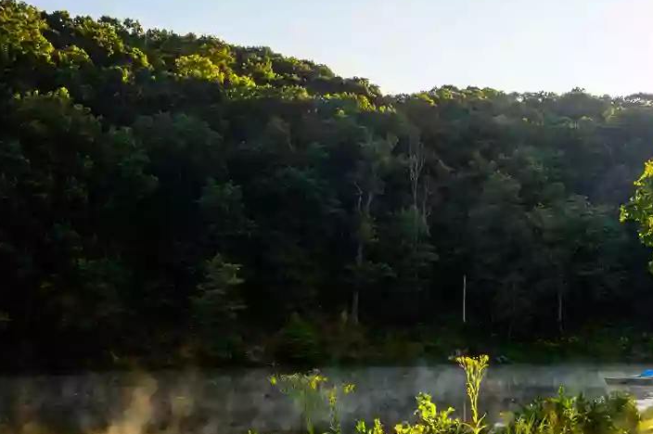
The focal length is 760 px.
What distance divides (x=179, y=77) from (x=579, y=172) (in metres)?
38.9

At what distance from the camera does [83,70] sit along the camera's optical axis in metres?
66.0

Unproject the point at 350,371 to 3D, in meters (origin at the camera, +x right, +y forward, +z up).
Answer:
(1.50, 46.58, -9.50)

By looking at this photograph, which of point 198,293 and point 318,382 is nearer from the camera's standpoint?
point 318,382

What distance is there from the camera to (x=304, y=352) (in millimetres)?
49565

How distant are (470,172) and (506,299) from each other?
46.6 feet

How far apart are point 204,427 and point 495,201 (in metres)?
40.3

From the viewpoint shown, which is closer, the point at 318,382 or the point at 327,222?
the point at 318,382

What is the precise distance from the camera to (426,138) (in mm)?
71952

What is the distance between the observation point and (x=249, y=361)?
159ft

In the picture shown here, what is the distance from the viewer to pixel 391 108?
69.9m

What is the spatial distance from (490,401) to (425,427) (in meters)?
22.5

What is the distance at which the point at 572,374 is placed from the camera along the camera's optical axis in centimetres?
4247

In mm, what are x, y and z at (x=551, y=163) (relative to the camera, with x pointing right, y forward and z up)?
(21610, 71455, 5162)

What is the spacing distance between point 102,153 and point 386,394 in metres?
30.7

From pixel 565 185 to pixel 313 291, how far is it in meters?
29.5

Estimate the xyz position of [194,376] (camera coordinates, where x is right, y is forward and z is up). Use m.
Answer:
(-7.53, 45.42, -9.31)

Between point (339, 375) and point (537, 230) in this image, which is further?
point (537, 230)

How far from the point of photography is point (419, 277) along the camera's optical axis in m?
59.1

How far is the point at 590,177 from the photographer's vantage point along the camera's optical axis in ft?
244

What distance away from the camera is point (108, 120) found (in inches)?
2512

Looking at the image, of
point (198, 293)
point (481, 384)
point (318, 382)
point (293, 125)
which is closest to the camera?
point (318, 382)

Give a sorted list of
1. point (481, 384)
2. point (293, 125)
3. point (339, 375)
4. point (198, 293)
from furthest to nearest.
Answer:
1. point (293, 125)
2. point (198, 293)
3. point (339, 375)
4. point (481, 384)
